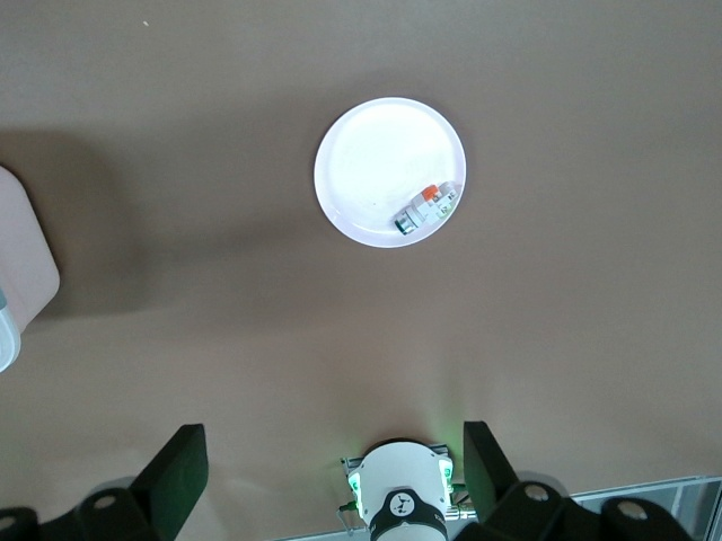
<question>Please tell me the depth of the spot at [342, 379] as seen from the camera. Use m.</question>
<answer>0.688 meters</answer>
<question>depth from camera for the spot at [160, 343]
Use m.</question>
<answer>0.643 meters</answer>
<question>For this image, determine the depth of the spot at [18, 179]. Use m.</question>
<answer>0.527 meters</answer>
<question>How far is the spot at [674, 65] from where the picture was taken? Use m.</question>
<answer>0.500 meters</answer>
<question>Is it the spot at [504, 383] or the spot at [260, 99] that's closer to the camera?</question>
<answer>the spot at [260, 99]</answer>
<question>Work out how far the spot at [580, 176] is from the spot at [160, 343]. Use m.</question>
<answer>0.627 meters</answer>
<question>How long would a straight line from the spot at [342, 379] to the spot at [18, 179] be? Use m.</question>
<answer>0.505 meters</answer>
